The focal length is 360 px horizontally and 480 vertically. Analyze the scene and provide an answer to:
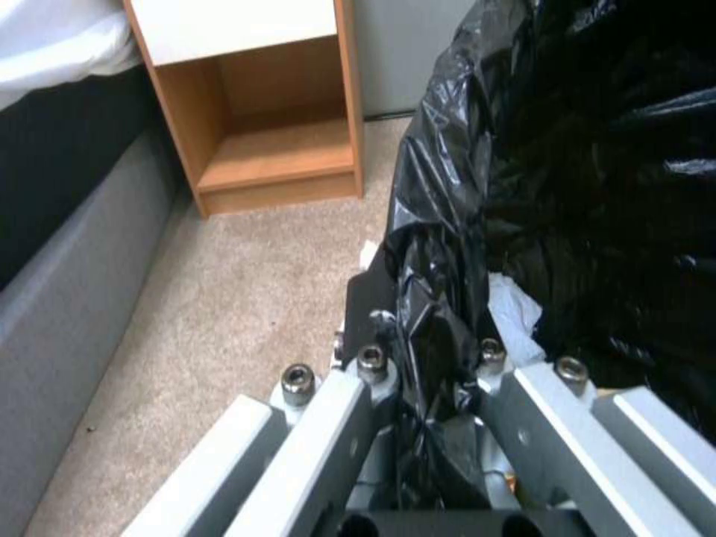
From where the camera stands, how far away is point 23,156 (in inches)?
19.31

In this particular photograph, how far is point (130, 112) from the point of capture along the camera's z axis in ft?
2.34

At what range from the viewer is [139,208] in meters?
0.73

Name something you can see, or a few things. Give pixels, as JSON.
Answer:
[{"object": "black bag liner", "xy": [582, 148]}]

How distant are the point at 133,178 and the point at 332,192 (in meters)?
0.40

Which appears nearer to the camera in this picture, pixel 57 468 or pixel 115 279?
pixel 57 468

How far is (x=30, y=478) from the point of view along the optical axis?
0.48 m

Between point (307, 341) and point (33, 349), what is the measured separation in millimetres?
365

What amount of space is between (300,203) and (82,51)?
1.423 ft

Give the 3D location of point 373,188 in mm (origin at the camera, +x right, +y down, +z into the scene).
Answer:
(36, -149, 856)

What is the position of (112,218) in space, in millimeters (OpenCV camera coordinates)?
(-432, -74, 648)

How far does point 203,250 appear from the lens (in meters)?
0.79

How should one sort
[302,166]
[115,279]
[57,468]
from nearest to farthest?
[57,468] < [115,279] < [302,166]

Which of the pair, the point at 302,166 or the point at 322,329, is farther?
the point at 302,166

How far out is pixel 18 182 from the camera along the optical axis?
19.11 inches

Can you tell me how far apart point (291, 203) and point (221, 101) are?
1.051 ft

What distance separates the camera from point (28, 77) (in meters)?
0.48

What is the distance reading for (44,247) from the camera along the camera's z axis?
1.712 ft
